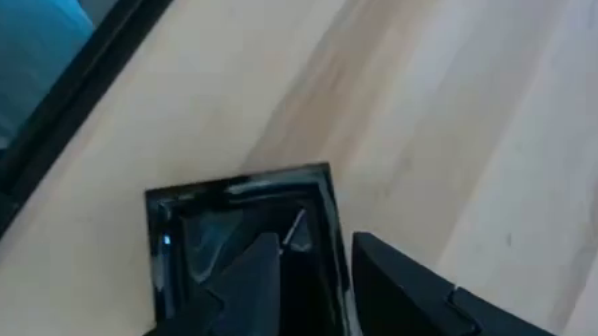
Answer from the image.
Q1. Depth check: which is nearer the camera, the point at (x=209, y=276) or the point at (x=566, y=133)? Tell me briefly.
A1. The closer one is the point at (x=209, y=276).

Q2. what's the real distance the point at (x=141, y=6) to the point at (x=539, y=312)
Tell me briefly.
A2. I get 187 millimetres.

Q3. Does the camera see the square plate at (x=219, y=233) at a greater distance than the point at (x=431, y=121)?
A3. no

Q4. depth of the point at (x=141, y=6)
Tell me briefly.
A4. Approximately 178 millimetres.

